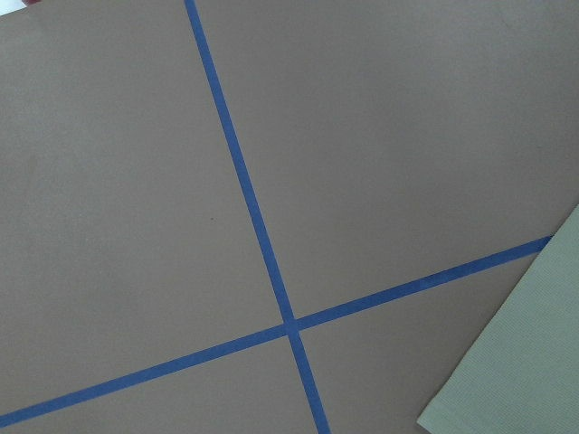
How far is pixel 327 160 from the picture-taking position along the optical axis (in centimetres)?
38.4

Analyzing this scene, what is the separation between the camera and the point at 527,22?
0.39m

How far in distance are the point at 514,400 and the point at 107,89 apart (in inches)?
18.10

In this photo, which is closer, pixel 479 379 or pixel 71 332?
pixel 479 379

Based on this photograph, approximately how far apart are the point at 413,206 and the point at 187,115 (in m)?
0.23

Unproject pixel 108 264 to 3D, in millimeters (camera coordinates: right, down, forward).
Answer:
(-166, 41, 384)

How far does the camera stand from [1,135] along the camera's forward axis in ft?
1.37

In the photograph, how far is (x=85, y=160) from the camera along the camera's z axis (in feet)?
1.33

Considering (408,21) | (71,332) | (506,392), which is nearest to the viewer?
(506,392)

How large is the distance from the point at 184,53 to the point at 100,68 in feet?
0.28

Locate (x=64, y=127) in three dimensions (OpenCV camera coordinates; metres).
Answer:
(-0.221, -0.091, 0.413)

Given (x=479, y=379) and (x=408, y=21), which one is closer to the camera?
(x=479, y=379)

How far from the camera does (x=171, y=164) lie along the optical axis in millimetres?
397

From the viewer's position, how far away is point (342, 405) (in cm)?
34.5

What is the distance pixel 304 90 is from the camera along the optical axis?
1.307ft

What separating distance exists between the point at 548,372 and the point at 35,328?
0.44m

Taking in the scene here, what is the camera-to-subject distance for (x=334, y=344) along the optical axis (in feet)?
1.16

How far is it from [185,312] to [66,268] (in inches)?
4.76

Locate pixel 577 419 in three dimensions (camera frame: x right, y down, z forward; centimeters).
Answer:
(22.6, 15.8, 32.8)

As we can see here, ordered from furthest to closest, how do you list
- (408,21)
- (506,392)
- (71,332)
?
(408,21) > (71,332) > (506,392)

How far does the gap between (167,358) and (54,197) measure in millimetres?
188

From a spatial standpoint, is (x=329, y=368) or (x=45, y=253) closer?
(x=329, y=368)

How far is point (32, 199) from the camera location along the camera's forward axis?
0.40 m
